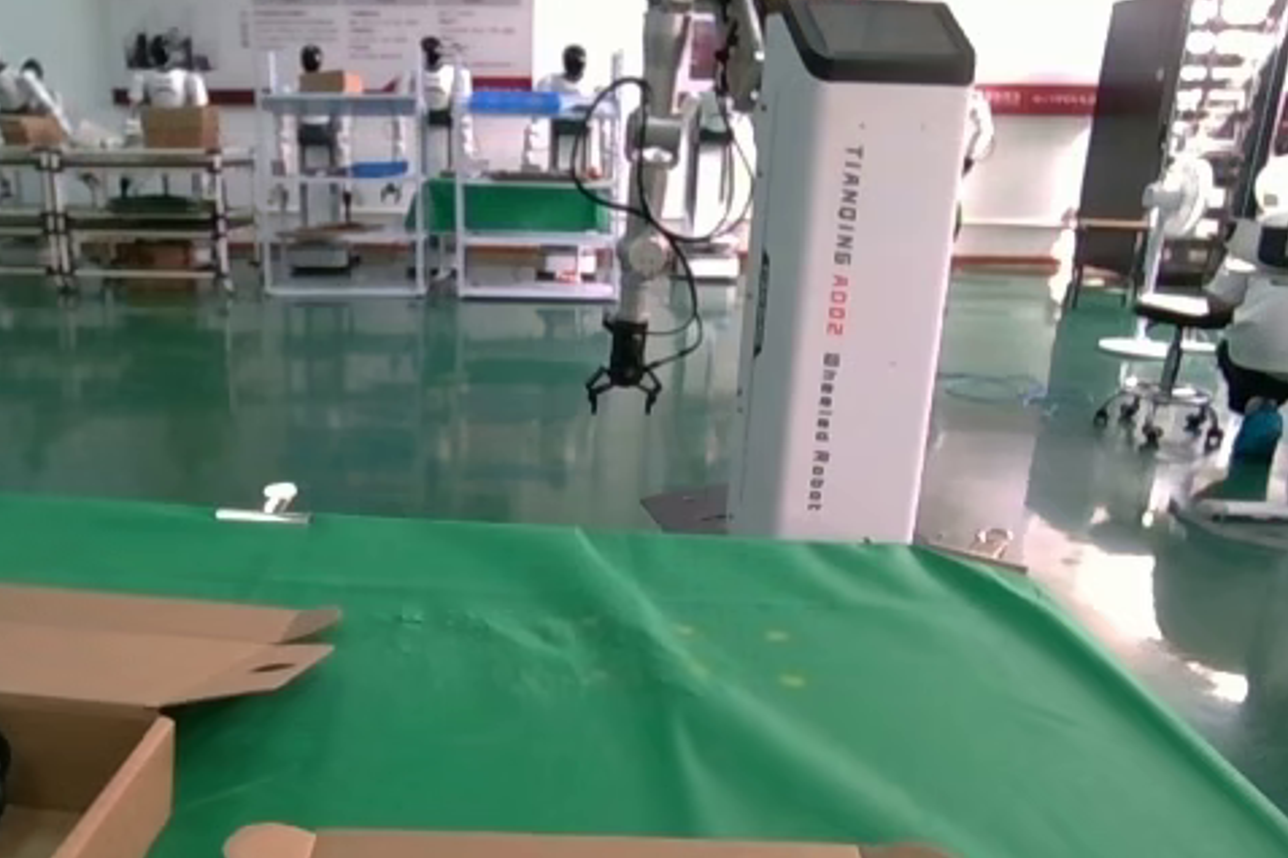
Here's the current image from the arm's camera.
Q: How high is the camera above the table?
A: The camera is at 12.3 in.
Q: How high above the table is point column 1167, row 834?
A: Its height is 0.0 in.
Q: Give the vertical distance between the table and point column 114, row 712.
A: It's 2.0 in up.
